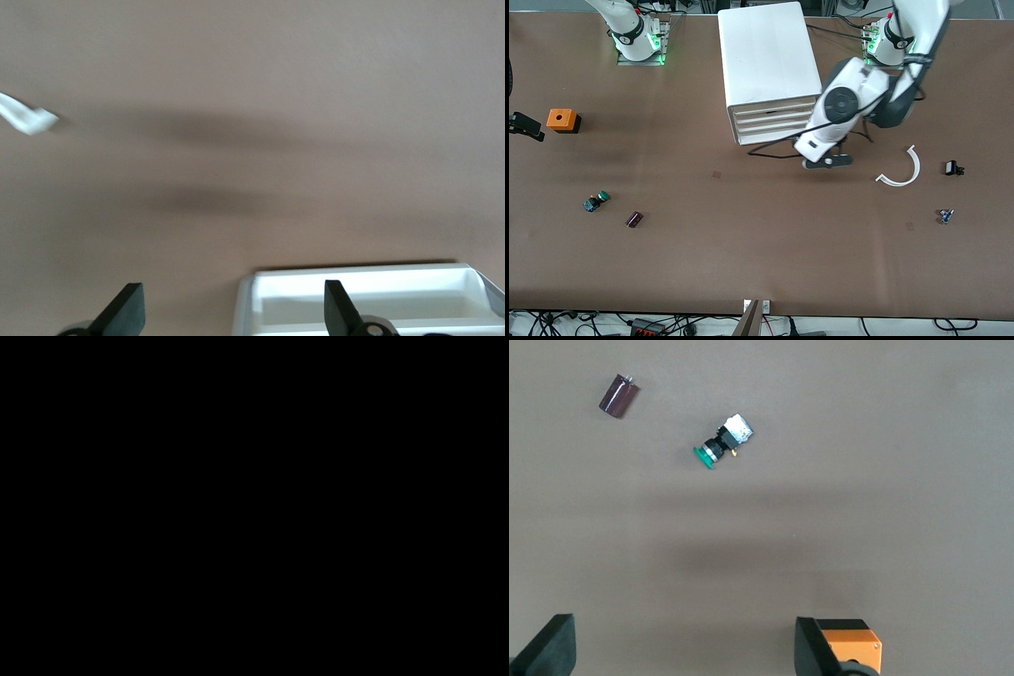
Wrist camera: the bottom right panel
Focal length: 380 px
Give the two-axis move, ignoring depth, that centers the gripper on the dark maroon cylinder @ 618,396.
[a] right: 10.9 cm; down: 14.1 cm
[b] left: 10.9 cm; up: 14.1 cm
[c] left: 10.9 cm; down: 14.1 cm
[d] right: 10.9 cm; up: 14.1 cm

b

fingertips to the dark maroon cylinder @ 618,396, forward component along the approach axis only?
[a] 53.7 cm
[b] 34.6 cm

b

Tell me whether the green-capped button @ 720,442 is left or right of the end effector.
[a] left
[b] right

b

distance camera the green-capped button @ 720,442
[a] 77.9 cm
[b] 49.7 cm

b

